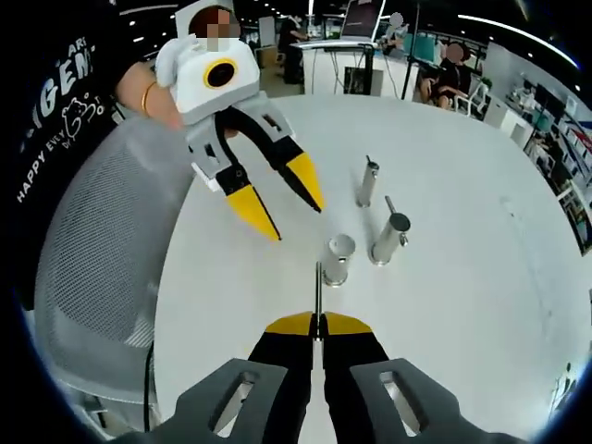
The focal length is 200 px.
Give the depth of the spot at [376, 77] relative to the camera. 1.521 metres.
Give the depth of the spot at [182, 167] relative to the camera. 0.301 metres.
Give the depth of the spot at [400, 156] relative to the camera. 0.303 metres.
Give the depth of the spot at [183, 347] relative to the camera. 0.146 metres.
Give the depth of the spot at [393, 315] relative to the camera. 0.164 metres.
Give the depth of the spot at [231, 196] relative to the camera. 0.137 metres.
